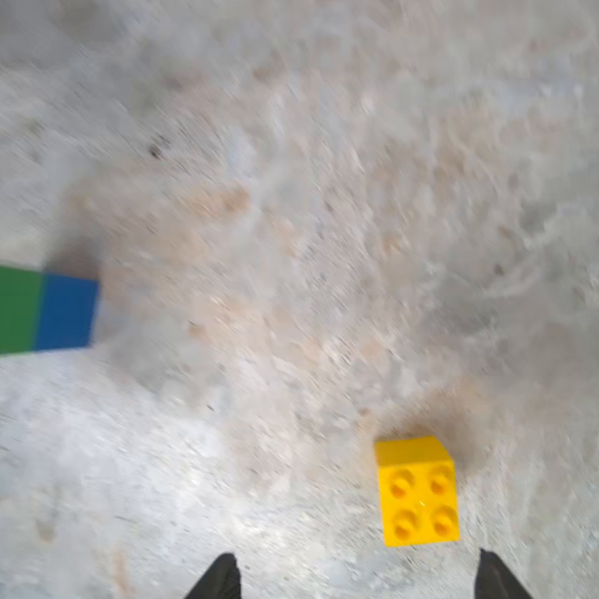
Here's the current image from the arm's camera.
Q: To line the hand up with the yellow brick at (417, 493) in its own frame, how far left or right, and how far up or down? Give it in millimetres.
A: Right: 27mm, down: 46mm.
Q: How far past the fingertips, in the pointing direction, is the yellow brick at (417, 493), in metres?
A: 0.067m.
